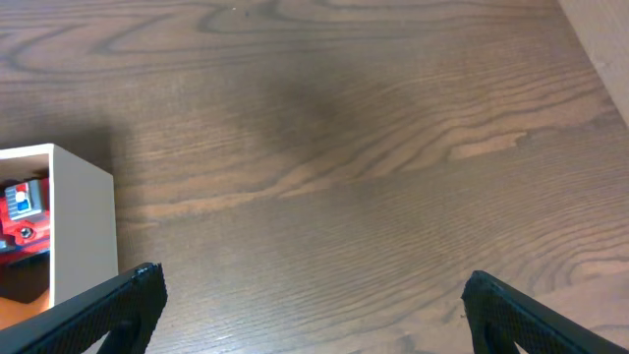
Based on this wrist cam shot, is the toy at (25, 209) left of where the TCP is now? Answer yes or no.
Yes.
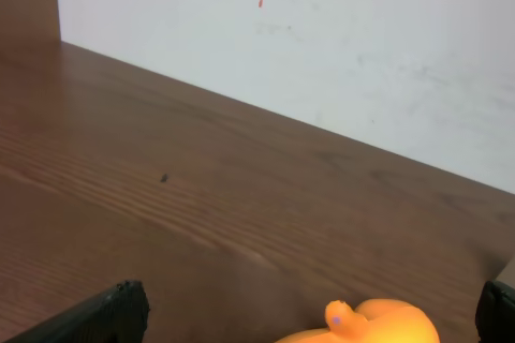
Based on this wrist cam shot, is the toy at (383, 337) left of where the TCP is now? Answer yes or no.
No.
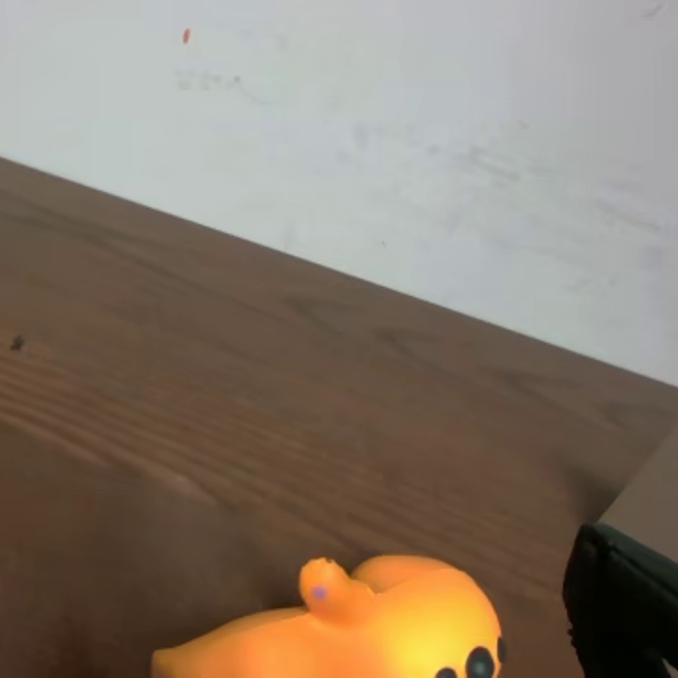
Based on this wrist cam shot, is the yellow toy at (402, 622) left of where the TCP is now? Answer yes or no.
No.
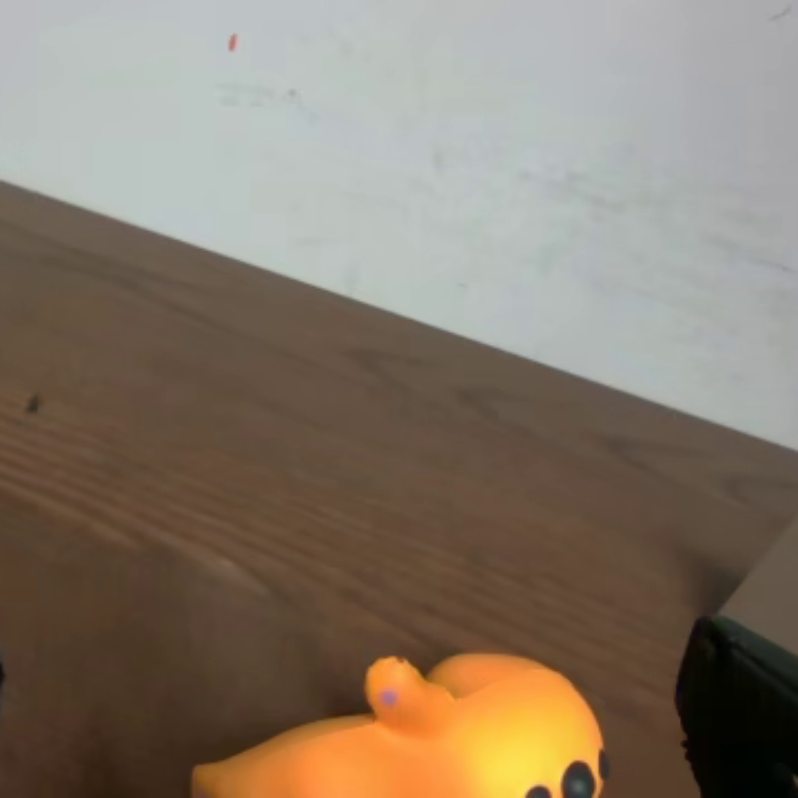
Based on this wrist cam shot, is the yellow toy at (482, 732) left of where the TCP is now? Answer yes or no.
No.
